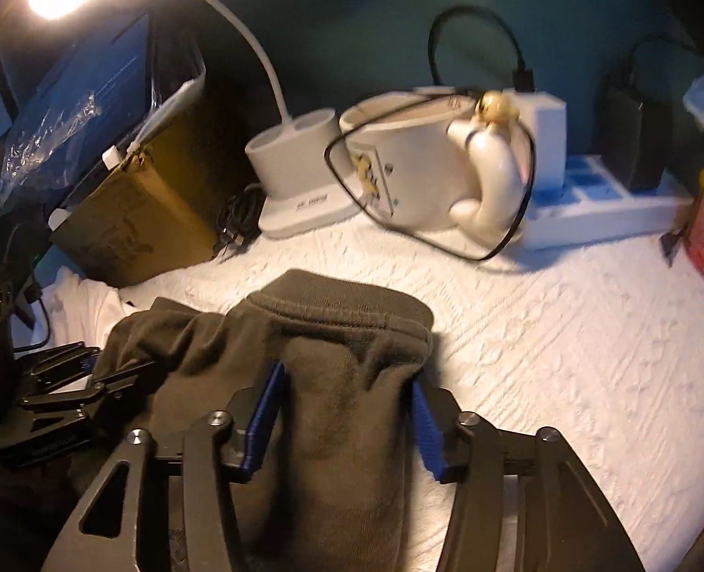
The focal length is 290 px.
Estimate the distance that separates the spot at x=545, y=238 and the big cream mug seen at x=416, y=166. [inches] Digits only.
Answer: 3.5
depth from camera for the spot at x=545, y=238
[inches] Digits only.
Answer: 5.6
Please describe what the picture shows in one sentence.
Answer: A gripper with blue pads is positioned over a dark garment on a white textured cloth, with a mug, a white lamp base, a power strip and a box of items behind it.
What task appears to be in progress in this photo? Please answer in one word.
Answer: Folding
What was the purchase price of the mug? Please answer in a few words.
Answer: It cannot be determined from the photo.
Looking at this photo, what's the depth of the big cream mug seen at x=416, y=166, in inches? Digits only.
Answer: 6.2
